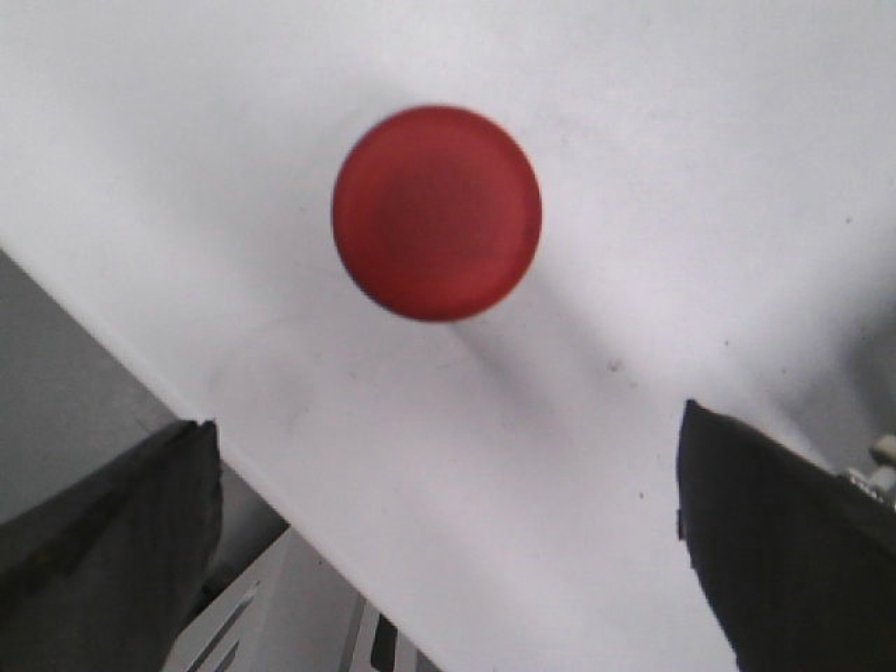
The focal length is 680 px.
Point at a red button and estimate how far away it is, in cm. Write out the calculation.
Location: (437, 202)
Opposite edges: (437, 107), (437, 319)
Size in the image = 319 - 107 = 212 px
Physical size ≈ 3.8 cm
Distance from the camera = focal length * physical size / size in the image = 680 * 3.8 / 212 = 12.2 cm
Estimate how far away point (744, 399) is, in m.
0.214
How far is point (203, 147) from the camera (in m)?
0.191
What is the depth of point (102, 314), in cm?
19.7
